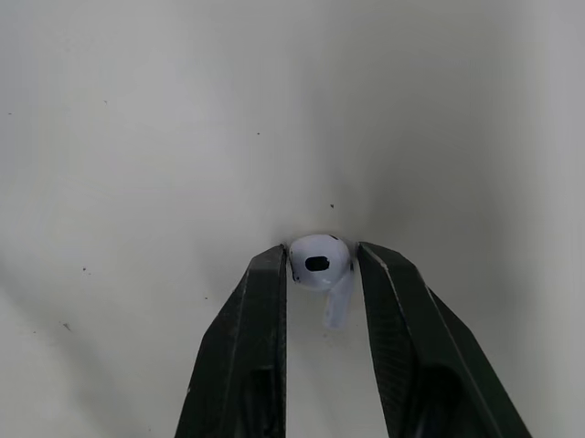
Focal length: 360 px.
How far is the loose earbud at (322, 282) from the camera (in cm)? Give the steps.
Actual size ≈ 1.5 cm
Endpoints: (303, 286), (352, 276)
Size in the image = √((352 − 303)² + (286 − 276)²) = 50 px
Distance from the camera = focal length × actual size / size in the image = 360 × 1.5 / 50 = 10.8 cm
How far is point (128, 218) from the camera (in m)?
0.104
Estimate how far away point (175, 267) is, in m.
0.110
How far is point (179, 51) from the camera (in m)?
0.085
